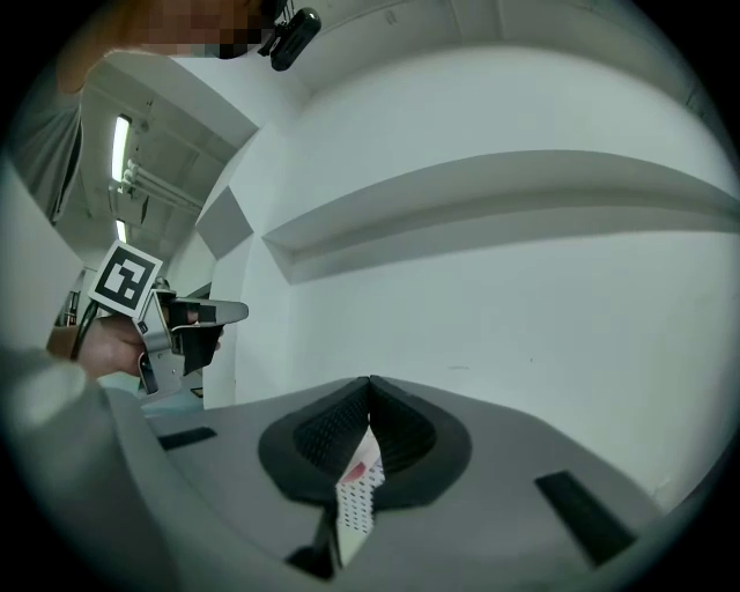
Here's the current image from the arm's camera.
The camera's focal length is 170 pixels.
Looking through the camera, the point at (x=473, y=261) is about 39 cm away.
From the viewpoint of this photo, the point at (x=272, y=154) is 60 cm away.
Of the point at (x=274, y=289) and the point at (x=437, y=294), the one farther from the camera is the point at (x=274, y=289).
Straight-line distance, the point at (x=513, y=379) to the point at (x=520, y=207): 44 cm.
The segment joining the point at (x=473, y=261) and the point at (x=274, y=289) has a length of 64 cm.
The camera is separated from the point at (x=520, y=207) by 36 cm.
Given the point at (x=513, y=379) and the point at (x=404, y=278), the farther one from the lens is the point at (x=404, y=278).
